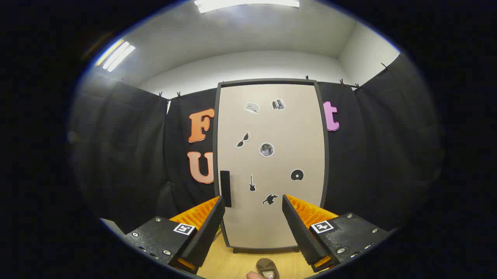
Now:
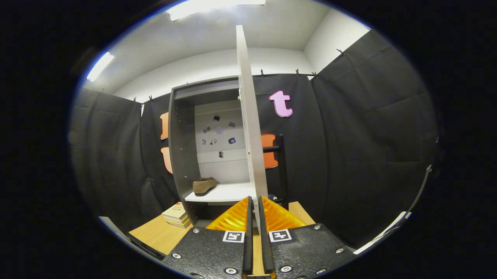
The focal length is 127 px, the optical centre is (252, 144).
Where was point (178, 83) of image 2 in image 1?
[209, 84]
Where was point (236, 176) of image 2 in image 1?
hidden
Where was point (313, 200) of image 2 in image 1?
hidden
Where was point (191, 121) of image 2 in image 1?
hidden
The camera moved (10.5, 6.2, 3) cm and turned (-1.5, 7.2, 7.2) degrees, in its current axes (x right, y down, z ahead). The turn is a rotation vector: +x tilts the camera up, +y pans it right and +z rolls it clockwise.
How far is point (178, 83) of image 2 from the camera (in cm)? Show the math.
Match in image 1: (209, 84)
Lens distortion: too large to triangulate
Depth by eye ≈ 116.1 cm
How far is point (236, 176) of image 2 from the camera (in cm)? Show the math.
Match in image 1: hidden, so can't triangulate
Depth by eye ≈ 75.3 cm
